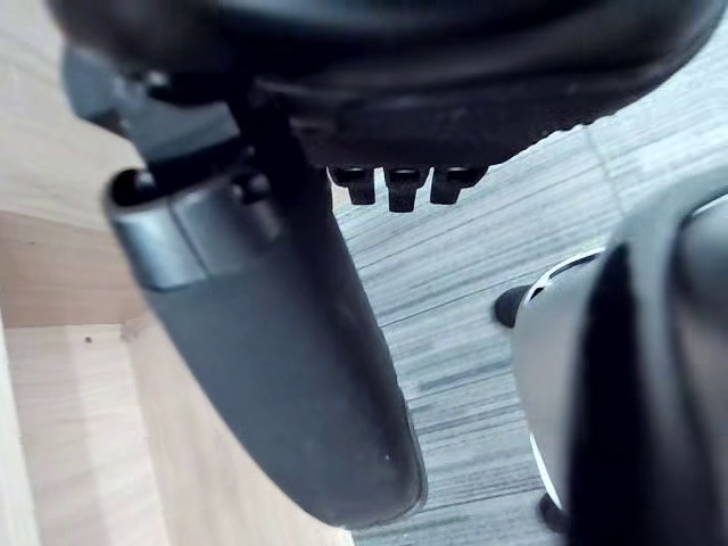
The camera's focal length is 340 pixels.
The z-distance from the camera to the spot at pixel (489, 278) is 587mm.
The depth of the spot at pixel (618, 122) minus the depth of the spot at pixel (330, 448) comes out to 468mm.
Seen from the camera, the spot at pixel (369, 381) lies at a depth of 68mm.
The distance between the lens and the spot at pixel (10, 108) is 243mm.
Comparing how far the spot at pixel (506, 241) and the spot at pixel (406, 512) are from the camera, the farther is the spot at pixel (506, 241).
